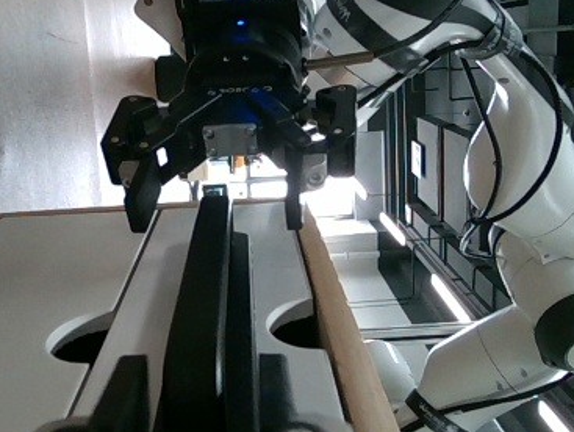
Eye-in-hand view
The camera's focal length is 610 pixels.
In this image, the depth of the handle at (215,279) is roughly 18.8 cm.
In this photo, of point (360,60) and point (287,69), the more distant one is point (360,60).
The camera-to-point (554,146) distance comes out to 53.1 cm.
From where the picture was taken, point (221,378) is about 15.1 cm away.
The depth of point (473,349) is 72.0 cm.
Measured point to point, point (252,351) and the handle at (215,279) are 2.5 cm apart.
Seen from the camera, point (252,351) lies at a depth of 17.9 cm.
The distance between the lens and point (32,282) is 27.2 cm.
